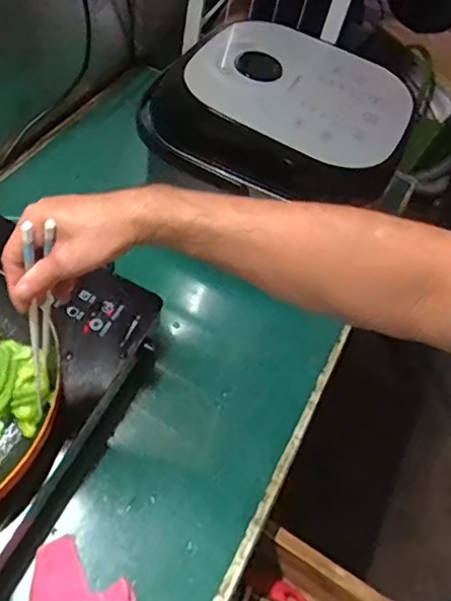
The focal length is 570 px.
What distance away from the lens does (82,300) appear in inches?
27.14

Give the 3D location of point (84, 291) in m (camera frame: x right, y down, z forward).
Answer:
(-0.173, -0.013, 0.691)

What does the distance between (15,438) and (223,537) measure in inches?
9.63

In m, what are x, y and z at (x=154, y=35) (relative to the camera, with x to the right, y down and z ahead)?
(-0.152, -0.572, 1.138)

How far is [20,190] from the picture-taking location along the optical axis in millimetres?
938

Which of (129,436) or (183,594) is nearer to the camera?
(183,594)

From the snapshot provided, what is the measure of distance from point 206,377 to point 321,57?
456mm

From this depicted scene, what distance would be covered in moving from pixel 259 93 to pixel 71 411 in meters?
0.433

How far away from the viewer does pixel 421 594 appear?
1.473 m

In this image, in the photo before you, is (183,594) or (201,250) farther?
(183,594)

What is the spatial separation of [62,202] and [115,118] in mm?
691

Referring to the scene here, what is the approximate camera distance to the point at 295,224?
421 mm

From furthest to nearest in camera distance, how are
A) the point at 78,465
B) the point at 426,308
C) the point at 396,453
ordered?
the point at 396,453, the point at 78,465, the point at 426,308

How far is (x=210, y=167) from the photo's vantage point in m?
0.691

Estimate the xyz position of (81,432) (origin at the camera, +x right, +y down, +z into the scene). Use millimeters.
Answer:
(-163, 143, 662)

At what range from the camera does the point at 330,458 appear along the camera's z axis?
1.507 m

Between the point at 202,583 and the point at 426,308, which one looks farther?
the point at 202,583

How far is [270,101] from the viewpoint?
2.184 feet

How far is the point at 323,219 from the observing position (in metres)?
0.418

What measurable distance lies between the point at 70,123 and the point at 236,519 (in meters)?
0.722

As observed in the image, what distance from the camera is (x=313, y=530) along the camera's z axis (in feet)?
4.812

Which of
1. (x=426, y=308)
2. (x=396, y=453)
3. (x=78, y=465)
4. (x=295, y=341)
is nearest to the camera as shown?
(x=426, y=308)

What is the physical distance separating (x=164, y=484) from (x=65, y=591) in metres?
0.142
